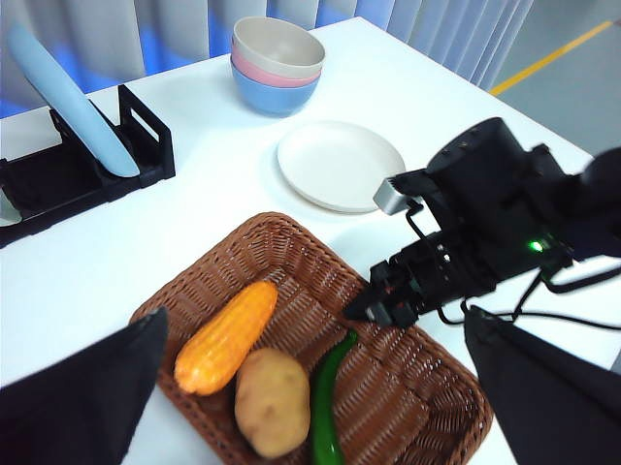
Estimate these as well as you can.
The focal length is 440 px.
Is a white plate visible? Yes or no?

yes

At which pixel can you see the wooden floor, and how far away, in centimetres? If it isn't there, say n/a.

n/a

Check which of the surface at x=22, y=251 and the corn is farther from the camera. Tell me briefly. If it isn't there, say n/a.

The surface at x=22, y=251, by depth.

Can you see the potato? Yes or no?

yes

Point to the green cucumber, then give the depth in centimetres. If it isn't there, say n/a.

x=325, y=398, 41 centimeters

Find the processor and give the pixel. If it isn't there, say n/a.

n/a

